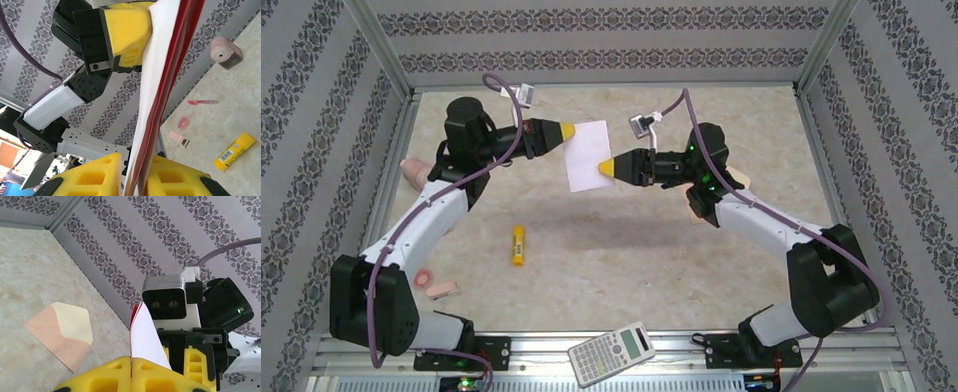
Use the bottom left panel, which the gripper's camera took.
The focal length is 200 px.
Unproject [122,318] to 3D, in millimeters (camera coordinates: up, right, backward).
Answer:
(-105, -32, -847)

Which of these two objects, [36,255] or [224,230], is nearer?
[36,255]

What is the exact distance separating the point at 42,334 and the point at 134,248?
465 millimetres

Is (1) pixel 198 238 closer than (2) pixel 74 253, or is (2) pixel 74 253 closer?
(1) pixel 198 238

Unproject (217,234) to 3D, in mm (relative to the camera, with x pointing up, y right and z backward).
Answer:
(202, 298, -672)

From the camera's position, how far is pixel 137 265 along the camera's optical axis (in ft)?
2.550

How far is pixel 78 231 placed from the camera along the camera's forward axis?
81.0cm

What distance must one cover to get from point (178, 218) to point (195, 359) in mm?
617

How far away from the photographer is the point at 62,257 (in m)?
0.729

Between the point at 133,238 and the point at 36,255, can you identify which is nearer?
the point at 36,255

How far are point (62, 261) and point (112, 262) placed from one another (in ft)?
0.633

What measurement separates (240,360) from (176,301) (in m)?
0.220

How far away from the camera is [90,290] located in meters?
0.747

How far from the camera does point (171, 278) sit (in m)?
0.194

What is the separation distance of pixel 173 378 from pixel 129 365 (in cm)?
1.9

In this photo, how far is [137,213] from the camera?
729mm

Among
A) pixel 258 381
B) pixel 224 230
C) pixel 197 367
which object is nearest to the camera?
pixel 197 367

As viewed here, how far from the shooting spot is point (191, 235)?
0.695 m

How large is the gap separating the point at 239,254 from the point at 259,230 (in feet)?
0.298

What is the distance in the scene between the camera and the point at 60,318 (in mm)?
535

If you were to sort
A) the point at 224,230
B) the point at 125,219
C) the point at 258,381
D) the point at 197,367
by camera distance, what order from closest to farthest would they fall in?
the point at 197,367 → the point at 258,381 → the point at 224,230 → the point at 125,219

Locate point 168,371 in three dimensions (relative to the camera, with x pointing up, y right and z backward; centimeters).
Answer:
(-3.0, 1.5, -7.6)

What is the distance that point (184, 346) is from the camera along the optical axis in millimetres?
208
